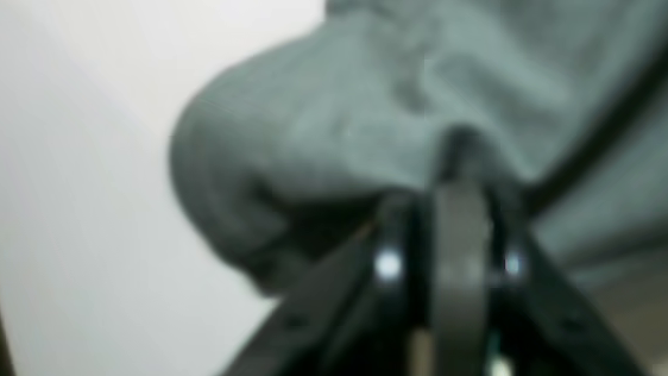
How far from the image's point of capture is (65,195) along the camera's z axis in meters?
0.279

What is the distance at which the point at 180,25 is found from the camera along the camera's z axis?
0.245 metres

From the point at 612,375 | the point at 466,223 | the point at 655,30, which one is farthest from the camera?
the point at 655,30

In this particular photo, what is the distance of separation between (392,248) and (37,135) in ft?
0.731

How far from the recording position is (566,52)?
0.159 meters

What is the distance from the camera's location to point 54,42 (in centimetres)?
27.2

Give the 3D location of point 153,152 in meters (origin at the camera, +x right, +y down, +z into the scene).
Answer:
(-0.065, -0.012, 0.257)

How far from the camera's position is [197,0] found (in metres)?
0.241

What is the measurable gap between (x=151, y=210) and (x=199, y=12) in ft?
0.246

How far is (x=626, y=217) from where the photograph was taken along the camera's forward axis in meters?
0.151

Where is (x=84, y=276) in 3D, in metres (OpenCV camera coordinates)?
(-0.100, 0.037, 0.280)

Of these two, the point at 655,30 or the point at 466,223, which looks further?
the point at 655,30

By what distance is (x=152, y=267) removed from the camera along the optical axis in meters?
0.264

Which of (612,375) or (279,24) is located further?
(279,24)

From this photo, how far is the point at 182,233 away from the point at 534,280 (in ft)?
0.608

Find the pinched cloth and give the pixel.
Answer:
(399,104)

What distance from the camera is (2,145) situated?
0.954 ft

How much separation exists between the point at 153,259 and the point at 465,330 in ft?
0.629
